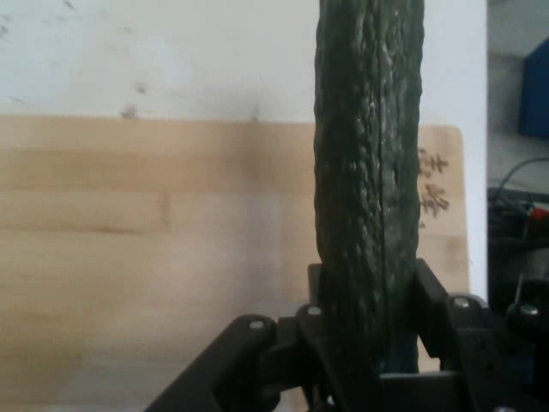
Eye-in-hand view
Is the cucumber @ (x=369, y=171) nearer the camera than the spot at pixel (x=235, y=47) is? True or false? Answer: True
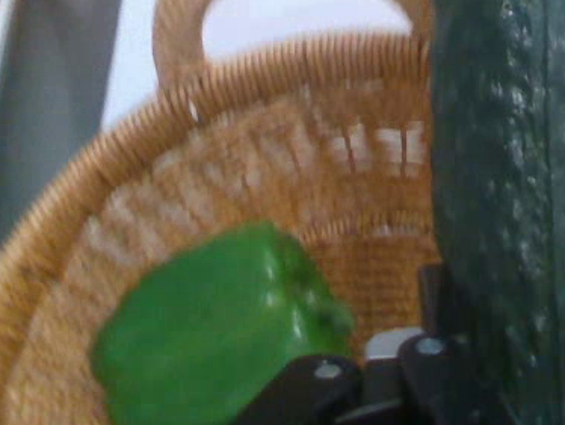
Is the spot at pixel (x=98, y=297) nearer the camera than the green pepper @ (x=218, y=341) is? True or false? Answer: False
